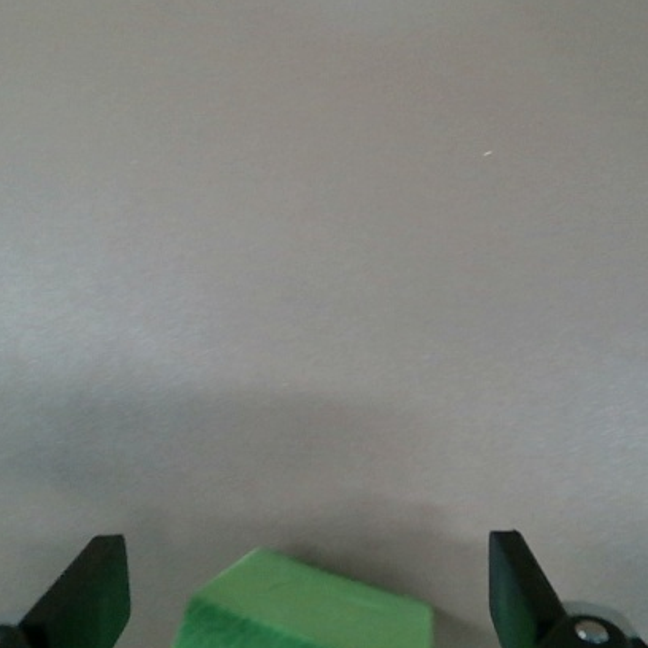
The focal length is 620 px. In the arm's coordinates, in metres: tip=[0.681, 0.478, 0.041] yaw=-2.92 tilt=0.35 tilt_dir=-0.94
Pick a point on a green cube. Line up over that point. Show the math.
Green cube: at (300, 624)
Spot straight below the gripper: (335, 521)
Offset right in the picture ~ 0.000 m
Offset up in the picture ~ -0.018 m
Picture right, in the arm's axes = (cos(yaw), sin(yaw)) = (cos(-2.92), sin(-2.92)) = (-0.976, -0.220)
Picture up, in the arm's axes = (-sin(yaw), cos(yaw)) = (0.220, -0.976)
Move = offset right * picture right + offset up * picture up = 0.000 * (-0.976, -0.220) + (-0.018) * (0.220, -0.976) = (-0.004, 0.018) m
New position = tip + move = (0.681, 0.478) + (-0.004, 0.018) = (0.677, 0.496) m
Distance to move = sqrt((-0.004)**2 + 0.018**2) = 0.018 m
Lined up before moving (within 0.02 m)? 0.018 < 0.02, so yes
